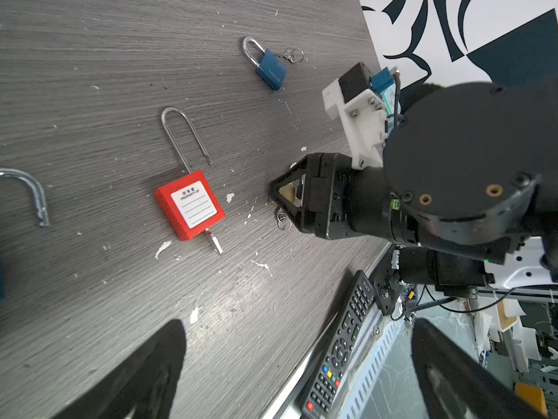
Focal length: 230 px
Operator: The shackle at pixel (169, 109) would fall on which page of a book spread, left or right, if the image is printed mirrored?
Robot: right
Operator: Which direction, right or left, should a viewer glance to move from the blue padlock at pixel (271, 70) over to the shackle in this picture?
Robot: left
